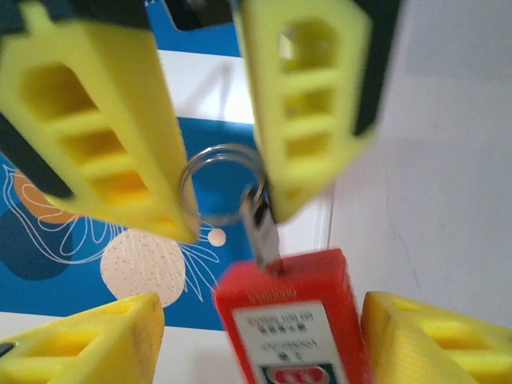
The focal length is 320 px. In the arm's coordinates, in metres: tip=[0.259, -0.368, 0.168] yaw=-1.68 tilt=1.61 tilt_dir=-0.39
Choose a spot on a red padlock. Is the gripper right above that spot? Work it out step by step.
Red padlock: pixel (293, 319)
Where the gripper would land: (261, 308)
Offset right in the picture: about 0.002 m
Offset up in the picture: about -0.009 m
Picture right, in the arm's axes = (cos(yaw), sin(yaw)) = (cos(-1.68), sin(-1.68)) = (-0.109, -0.994)
Picture up, in the arm's axes = (-sin(yaw), cos(yaw)) = (0.994, -0.109)
Move = offset right * picture right + offset up * picture up = 0.002 * (-0.109, -0.994) + (-0.009) * (0.994, -0.109) = (-0.009, -0.001) m
Goal = tip + move = (0.259, -0.368) + (-0.009, -0.001) = (0.250, -0.369) m
Length of the move = sqrt((-0.009)^2 + (-0.001)^2) = 0.009 m
Lined up (within 0.02 m)? 0.009 < 0.02, so yes
